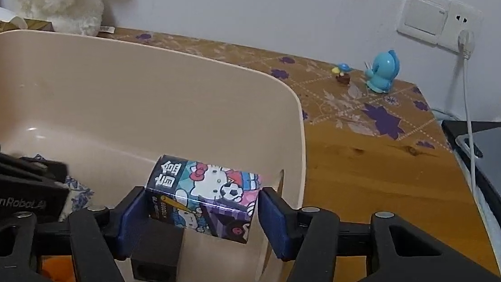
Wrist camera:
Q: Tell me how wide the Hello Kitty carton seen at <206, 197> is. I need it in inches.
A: About 1 in.
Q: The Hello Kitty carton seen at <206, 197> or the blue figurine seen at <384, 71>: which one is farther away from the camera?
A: The blue figurine.
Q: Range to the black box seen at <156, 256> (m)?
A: About 0.21 m.
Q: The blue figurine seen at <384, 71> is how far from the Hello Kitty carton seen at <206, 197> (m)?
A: About 0.45 m.
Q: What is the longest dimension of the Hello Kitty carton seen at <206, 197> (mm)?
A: About 45 mm.
